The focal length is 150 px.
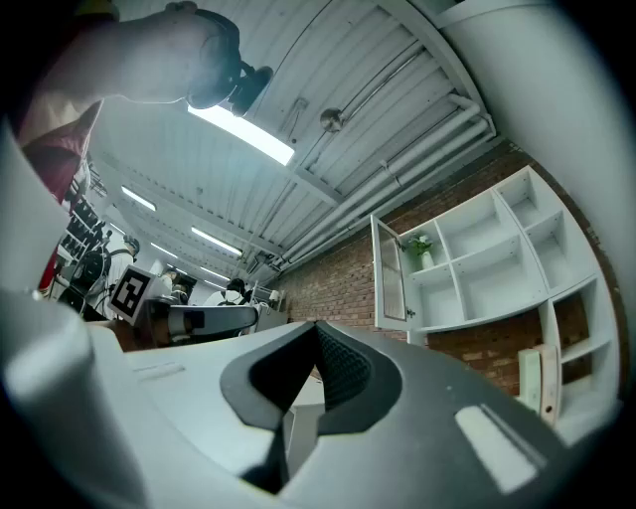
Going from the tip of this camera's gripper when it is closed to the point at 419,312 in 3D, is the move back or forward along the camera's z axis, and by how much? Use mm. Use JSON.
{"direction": "forward", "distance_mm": 716}

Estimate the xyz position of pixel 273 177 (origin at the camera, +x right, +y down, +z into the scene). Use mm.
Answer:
(-608, -996, 1865)

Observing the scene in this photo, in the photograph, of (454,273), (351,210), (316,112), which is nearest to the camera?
(454,273)

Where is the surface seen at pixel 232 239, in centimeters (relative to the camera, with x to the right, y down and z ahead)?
(-206.4, -28.6, 327.5)

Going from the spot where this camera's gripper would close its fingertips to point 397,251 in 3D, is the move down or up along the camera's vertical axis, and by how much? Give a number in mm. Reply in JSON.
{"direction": "up", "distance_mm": 54}

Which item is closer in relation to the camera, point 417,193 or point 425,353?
point 425,353

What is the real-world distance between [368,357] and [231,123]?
1.73m

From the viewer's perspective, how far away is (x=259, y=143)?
1.16 m

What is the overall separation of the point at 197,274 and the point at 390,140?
605.8 cm

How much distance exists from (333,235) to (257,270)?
270.4 centimetres

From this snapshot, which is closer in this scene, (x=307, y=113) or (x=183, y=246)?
(x=307, y=113)

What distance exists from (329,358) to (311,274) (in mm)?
2501

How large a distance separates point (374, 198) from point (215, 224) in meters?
2.93

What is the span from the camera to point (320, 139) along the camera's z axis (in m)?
1.39

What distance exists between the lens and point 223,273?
470.7 centimetres

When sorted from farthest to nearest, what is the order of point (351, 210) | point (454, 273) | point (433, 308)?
point (351, 210), point (433, 308), point (454, 273)

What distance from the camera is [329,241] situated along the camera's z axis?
2.22 metres

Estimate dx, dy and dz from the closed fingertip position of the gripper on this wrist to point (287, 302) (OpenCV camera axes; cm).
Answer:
(-60.9, 96.8, 273.8)

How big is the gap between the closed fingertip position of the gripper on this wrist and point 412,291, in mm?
985

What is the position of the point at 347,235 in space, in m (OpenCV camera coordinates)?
(0.408, -0.230, 2.116)

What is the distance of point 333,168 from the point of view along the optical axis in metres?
1.67

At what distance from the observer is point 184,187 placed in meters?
2.08

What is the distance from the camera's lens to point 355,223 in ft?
6.09

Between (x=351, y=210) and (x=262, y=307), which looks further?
(x=262, y=307)

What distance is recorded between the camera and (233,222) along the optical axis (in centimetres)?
280.7

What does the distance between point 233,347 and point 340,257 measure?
2056 mm

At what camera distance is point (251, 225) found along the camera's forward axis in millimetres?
2806
